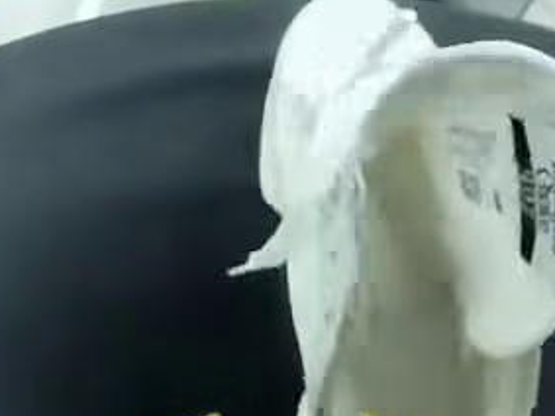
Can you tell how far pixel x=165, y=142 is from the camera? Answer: About 23.3 cm.
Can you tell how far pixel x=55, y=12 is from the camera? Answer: About 126.3 cm.
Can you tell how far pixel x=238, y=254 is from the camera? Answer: About 21.4 cm.
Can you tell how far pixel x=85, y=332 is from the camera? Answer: About 20.9 cm.
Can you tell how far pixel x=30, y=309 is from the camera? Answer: About 21.4 cm.
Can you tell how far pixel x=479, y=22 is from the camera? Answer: About 24.7 cm.
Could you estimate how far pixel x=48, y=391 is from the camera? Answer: 20.1 cm or so.
